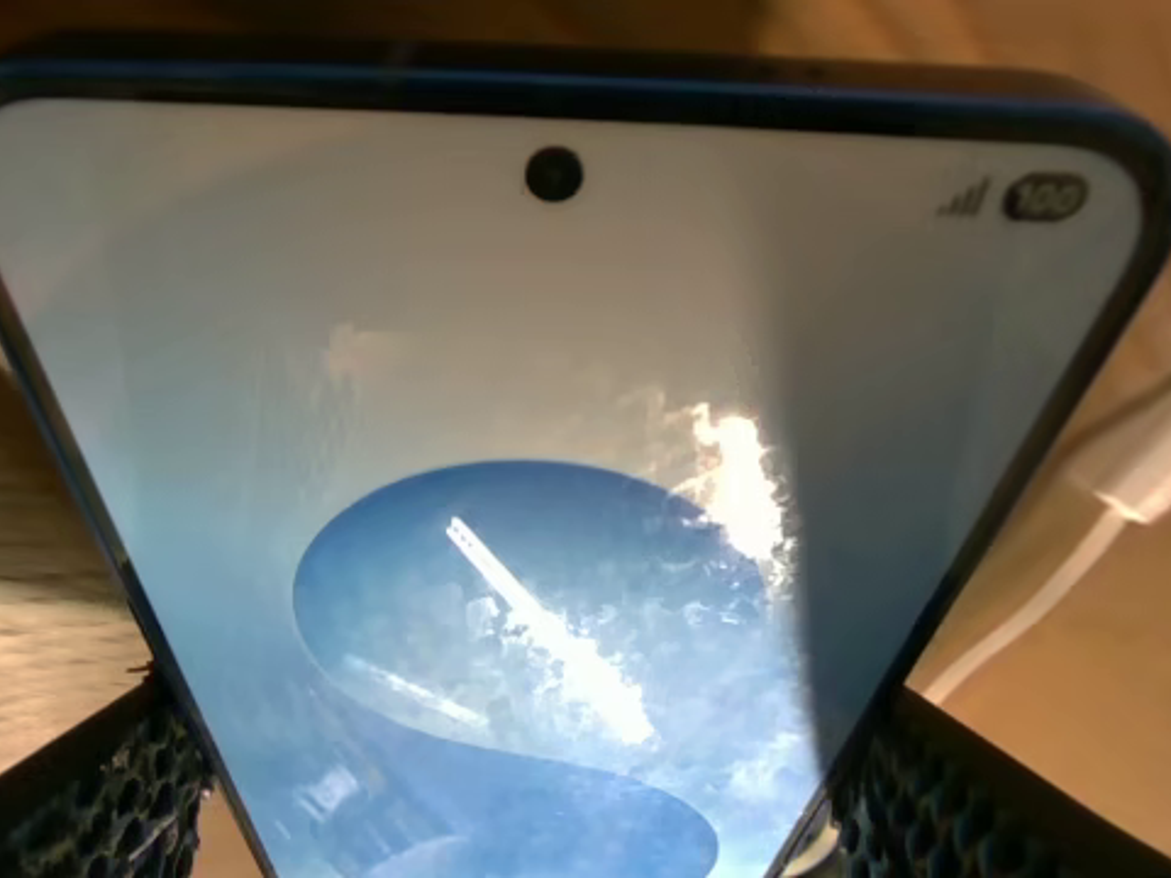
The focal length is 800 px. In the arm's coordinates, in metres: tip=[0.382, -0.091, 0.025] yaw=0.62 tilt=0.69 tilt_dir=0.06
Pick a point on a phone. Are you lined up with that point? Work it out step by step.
Phone: pixel (555, 357)
Spot straight below the gripper: (523, 720)
Gap right in the picture: about 0.003 m
Gap up in the picture: about 0.056 m
Picture right, in the arm's axes = (cos(yaw), sin(yaw)) = (cos(0.62), sin(0.62)) = (0.814, 0.581)
Picture up, in the arm's axes = (-sin(yaw), cos(yaw)) = (-0.581, 0.814)
Move = gap right * picture right + gap up * picture up = 0.003 * (0.814, 0.581) + 0.056 * (-0.581, 0.814) = (-0.030, 0.047) m
Target = tip + move = (0.382, -0.091) + (-0.030, 0.047) = (0.352, -0.044) m
Length of the move = sqrt((-0.030)^2 + 0.047^2) = 0.056 m
Lined up (within 0.02 m)? 0.056 >= 0.02, so no
